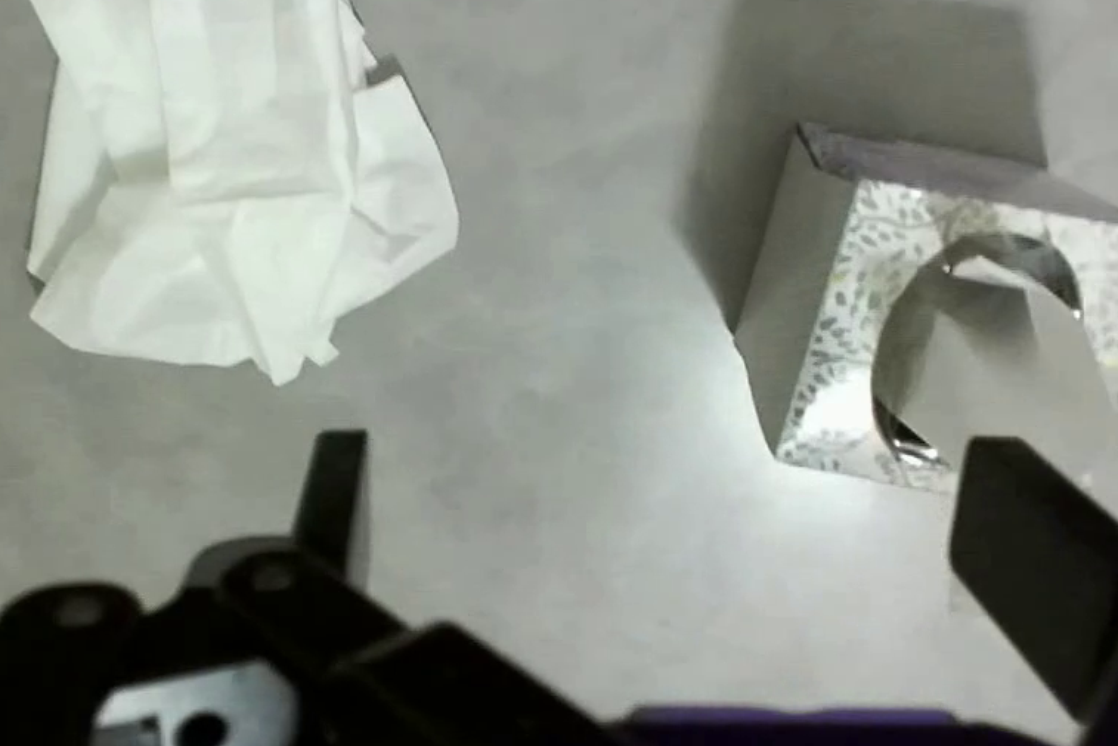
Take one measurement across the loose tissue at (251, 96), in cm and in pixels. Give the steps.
Real size ≈ 18.3 cm
Edges: (51, 103), (409, 91)
Size in pixels = √((409 − 51)² + (103 − 91)²) = 358 px
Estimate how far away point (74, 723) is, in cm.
9.2
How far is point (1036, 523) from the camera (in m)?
0.138
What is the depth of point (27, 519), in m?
0.639
